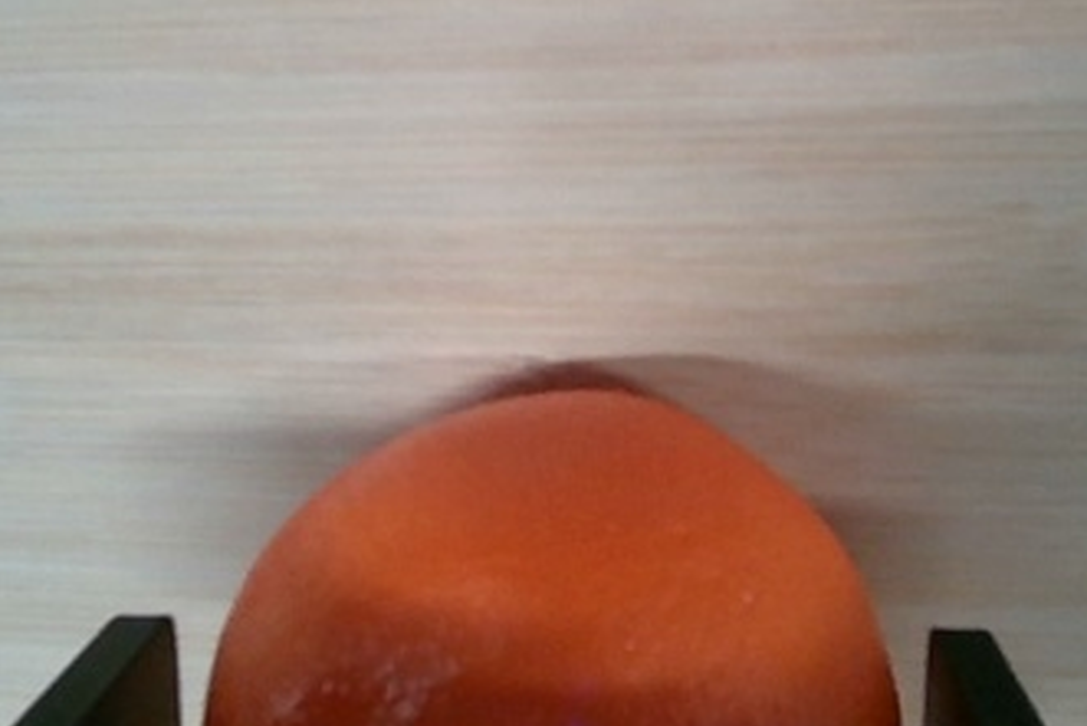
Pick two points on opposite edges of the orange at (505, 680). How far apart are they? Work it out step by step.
Physical size ≈ 7.0 cm
Endpoints: (211, 680), (891, 680)
Apparent size = 891 - 211 = 680 px
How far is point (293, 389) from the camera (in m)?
0.16
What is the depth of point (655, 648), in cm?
11.9
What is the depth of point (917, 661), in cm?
16.9
